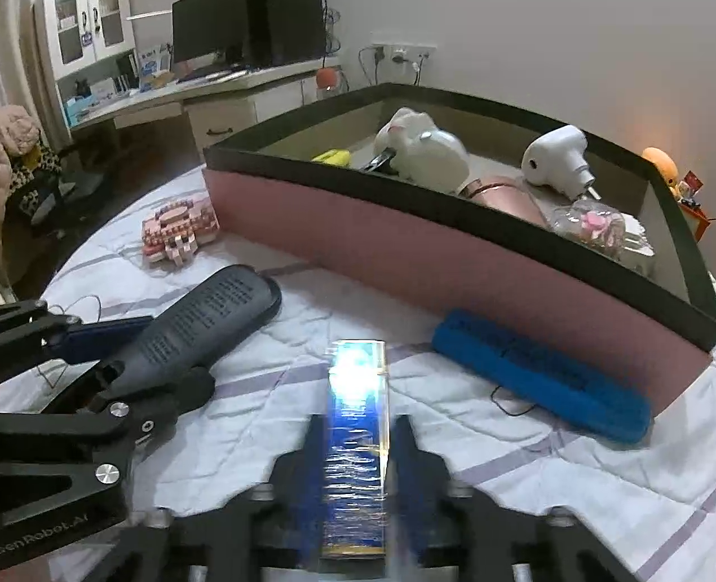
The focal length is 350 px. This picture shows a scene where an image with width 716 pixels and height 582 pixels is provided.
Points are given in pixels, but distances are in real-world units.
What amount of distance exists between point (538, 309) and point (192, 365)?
139mm

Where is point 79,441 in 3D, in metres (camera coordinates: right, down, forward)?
(-0.084, 0.041, 0.071)

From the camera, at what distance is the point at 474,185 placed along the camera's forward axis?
0.158 m

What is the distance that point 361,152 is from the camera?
298 mm

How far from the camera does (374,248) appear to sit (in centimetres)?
15.6

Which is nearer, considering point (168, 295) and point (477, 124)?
point (168, 295)

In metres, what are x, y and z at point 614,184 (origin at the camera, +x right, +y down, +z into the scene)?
(0.228, -0.105, 0.240)

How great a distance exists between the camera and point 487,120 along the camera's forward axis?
11.29 inches

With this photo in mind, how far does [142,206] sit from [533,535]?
33.5cm

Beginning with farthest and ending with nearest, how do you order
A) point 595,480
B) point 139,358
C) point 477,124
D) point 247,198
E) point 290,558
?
1. point 477,124
2. point 247,198
3. point 139,358
4. point 595,480
5. point 290,558

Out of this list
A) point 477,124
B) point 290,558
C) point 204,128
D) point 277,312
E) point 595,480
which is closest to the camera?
point 290,558

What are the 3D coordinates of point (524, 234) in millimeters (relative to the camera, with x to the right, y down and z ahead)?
(58, -21, 112)

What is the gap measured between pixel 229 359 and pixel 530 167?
0.842ft

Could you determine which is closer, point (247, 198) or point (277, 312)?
point (277, 312)

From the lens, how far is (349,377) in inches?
4.52

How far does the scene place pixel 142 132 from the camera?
1.802 meters

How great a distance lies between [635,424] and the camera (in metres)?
0.097

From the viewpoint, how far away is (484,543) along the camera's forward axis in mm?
51

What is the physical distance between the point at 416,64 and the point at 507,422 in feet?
4.263

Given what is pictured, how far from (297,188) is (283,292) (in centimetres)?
5.1

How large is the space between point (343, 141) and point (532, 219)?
208 mm

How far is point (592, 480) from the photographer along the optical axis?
91mm

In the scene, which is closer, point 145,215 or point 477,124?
point 145,215
